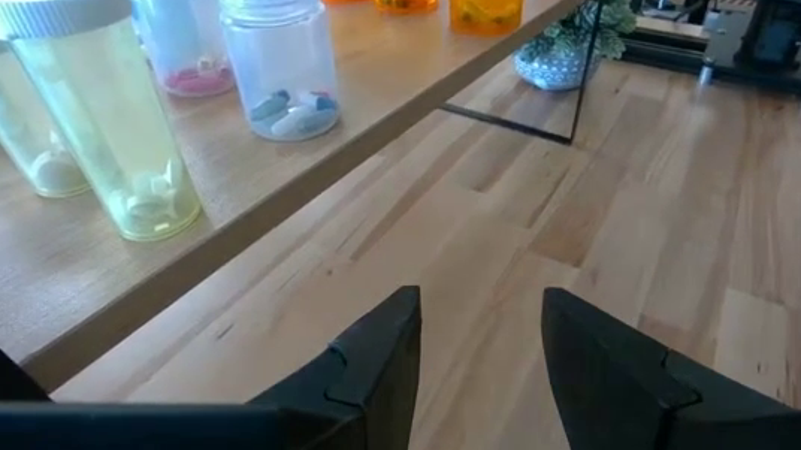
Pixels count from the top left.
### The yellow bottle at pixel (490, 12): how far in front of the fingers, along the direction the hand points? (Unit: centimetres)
17.9 cm.

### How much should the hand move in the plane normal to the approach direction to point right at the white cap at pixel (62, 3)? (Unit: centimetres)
Left: 8.4 cm / up: 6.4 cm.

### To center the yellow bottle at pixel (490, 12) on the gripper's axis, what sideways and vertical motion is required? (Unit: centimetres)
Right: 1.3 cm / up: 7.5 cm.

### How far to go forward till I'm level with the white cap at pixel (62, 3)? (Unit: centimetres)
0.5 cm.

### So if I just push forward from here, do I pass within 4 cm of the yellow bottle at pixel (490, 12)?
Nope.

